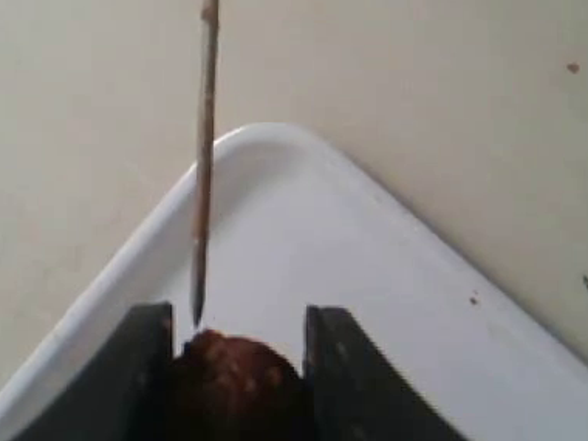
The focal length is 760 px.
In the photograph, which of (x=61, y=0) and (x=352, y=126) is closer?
(x=352, y=126)

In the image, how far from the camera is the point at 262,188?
258mm

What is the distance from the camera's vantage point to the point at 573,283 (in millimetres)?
241

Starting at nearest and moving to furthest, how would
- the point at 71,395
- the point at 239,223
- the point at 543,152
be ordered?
1. the point at 71,395
2. the point at 543,152
3. the point at 239,223

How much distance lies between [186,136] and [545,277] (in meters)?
0.12

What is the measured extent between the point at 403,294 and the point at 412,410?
0.16m

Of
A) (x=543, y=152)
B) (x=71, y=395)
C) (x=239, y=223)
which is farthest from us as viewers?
(x=239, y=223)

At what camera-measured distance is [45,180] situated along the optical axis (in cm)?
27.8

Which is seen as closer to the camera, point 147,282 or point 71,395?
point 71,395

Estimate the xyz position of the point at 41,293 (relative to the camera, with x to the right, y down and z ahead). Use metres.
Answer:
(-0.094, 0.027, 0.280)

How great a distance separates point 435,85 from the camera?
0.24 meters

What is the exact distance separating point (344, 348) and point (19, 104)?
0.709 feet

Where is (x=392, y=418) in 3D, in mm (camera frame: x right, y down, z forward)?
(11, 21, 87)

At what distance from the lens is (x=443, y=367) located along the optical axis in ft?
0.82

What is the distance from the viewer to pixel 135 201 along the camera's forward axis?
270 mm

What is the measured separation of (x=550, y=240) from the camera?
24.1 centimetres

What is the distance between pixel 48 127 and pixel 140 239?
58 millimetres

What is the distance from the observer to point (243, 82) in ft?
0.85

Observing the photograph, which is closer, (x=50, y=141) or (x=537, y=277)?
(x=537, y=277)

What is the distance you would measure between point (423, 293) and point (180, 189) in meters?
0.09

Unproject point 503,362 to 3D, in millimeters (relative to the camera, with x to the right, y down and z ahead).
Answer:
(64, 43, 245)

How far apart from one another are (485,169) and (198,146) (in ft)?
0.31

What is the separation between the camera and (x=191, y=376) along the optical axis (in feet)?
0.36
